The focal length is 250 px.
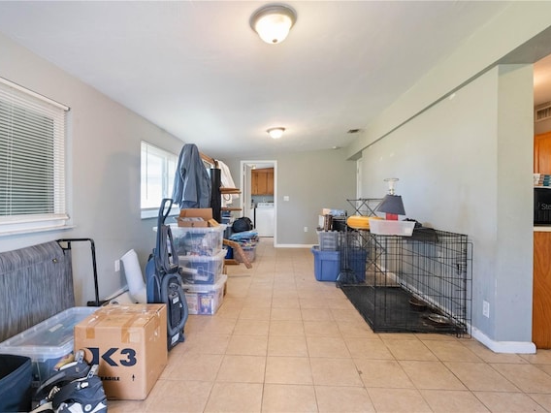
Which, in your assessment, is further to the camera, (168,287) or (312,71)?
(312,71)

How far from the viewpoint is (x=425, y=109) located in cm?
272

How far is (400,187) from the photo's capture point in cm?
335

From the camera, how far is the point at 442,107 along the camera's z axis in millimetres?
2494

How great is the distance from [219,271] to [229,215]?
234 cm

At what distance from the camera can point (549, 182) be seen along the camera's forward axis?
2.07 meters

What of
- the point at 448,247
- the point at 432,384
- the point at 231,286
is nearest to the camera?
the point at 432,384

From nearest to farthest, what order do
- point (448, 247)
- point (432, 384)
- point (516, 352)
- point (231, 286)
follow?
point (432, 384) → point (516, 352) → point (448, 247) → point (231, 286)

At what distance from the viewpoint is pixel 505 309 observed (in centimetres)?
188

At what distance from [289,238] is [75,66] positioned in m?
5.01

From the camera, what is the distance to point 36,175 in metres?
1.81

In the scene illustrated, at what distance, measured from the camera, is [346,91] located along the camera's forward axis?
2771mm

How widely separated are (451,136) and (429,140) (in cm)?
36

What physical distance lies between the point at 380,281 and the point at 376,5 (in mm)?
3112

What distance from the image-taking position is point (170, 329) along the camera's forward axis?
1.82m

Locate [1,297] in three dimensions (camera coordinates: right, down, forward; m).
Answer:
(-1.57, 0.52, 1.39)

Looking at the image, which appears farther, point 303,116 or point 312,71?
point 303,116

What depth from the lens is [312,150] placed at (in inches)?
238

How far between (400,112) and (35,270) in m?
3.77

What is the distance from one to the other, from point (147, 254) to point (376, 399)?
9.93 feet

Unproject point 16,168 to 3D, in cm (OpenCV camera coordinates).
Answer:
(-178, -26, 168)

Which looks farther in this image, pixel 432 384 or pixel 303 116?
pixel 303 116

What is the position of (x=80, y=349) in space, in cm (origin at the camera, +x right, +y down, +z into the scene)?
(-105, 77, 133)
